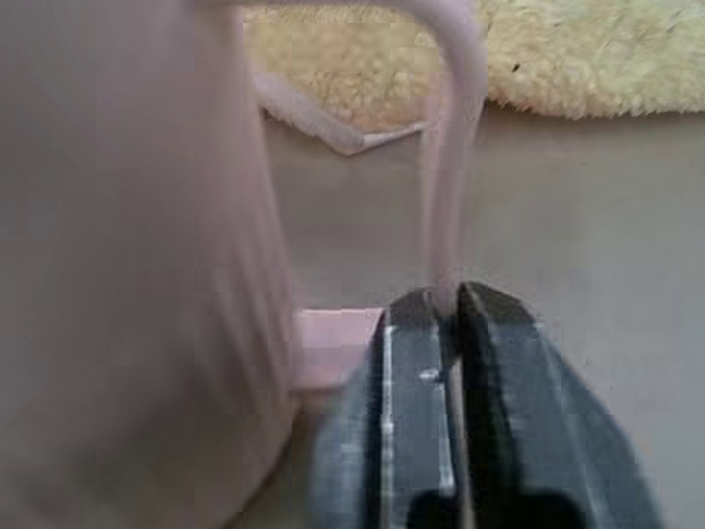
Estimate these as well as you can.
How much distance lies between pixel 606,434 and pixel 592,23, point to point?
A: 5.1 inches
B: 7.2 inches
A
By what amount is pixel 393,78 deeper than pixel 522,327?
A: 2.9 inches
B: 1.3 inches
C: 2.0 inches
A
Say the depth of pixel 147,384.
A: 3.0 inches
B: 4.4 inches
A
